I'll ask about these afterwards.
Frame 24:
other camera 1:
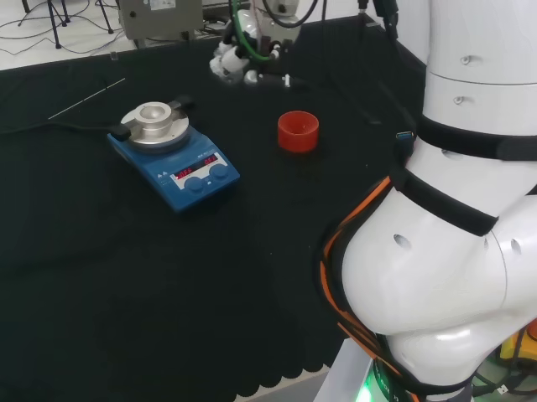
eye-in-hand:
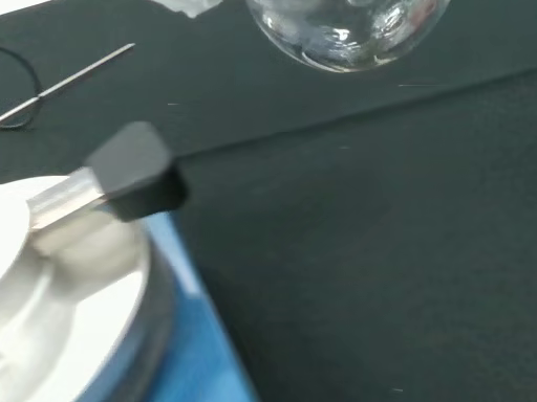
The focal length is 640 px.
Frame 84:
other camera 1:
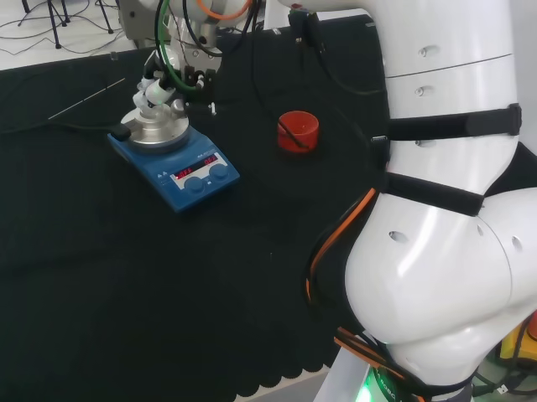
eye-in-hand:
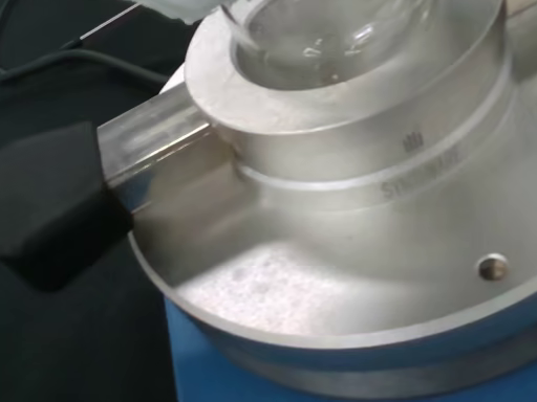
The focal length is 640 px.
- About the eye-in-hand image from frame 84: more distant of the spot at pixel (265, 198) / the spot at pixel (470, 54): spot at pixel (265, 198)
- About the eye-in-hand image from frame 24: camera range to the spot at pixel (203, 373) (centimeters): 24
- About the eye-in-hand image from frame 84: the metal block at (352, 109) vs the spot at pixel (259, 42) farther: spot at pixel (259, 42)
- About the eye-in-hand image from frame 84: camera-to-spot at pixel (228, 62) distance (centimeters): 16
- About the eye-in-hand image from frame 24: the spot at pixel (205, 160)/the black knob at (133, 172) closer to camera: black knob at (133, 172)
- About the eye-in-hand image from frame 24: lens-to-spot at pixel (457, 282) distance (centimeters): 31
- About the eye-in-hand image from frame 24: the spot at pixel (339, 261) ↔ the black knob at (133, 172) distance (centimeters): 14
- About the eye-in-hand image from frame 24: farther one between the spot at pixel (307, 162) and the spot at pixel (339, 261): spot at pixel (307, 162)
